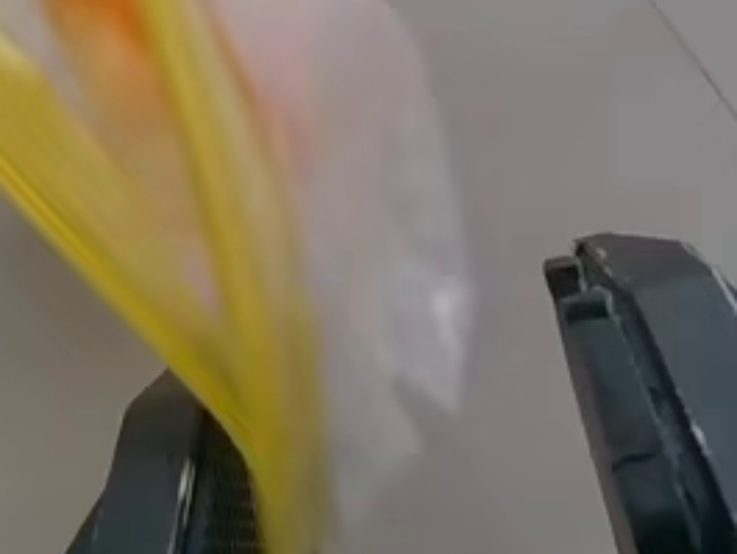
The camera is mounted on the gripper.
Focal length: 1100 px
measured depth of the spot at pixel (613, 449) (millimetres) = 70
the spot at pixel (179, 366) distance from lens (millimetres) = 75
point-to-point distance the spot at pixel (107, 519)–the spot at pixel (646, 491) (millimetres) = 34
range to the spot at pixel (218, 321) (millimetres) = 75
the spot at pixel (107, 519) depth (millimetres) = 70
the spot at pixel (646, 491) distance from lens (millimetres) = 67
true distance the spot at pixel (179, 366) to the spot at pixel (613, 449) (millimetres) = 29
